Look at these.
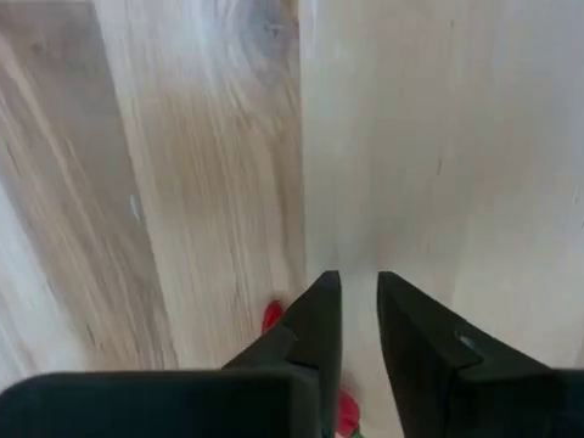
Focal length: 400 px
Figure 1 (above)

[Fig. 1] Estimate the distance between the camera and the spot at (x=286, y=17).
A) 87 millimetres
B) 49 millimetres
A
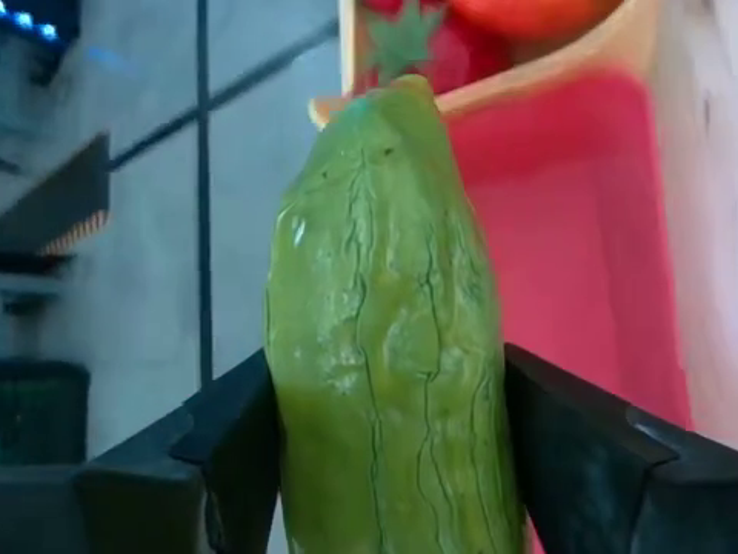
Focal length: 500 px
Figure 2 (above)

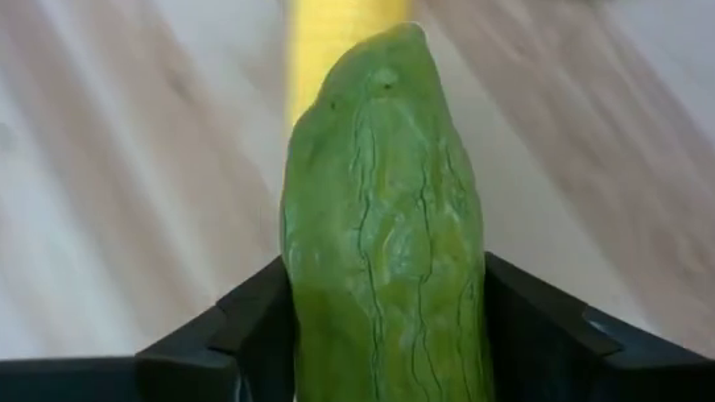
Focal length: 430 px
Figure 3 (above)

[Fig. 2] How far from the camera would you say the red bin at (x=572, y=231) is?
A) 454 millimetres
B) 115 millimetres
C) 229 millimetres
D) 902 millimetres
C
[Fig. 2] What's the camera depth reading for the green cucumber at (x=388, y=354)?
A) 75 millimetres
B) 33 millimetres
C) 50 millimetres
A
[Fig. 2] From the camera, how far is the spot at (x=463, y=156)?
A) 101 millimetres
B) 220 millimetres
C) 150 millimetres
B
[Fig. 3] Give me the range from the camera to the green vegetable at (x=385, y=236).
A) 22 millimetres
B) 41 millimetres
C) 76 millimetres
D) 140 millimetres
C
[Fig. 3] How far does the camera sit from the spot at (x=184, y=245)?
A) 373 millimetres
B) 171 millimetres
B
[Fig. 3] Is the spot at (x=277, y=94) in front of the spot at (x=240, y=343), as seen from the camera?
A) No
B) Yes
A
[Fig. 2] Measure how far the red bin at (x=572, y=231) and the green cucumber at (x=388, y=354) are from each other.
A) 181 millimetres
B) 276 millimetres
A
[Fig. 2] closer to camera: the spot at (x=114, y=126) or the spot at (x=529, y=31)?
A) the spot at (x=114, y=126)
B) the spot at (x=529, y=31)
B
